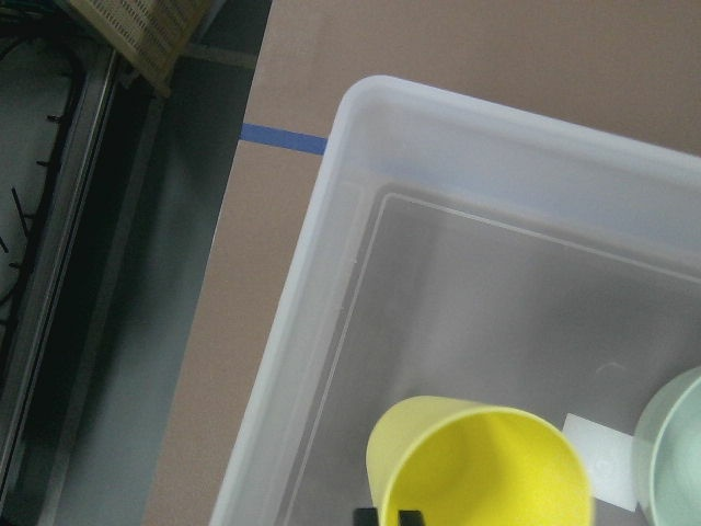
Q: Check which of pixel <93, 411> and pixel <597, 72> is farther from the camera. Tell me briefly.
A: Pixel <93, 411> is more distant.
Q: Depth estimate for pixel <135, 369>, please. Tell me briefly.
A: Pixel <135, 369> sits about 1.052 metres away.
Q: I'm wondering how far pixel <276, 452> is from pixel <135, 369>. Tell me briefly.
A: About 0.921 metres.
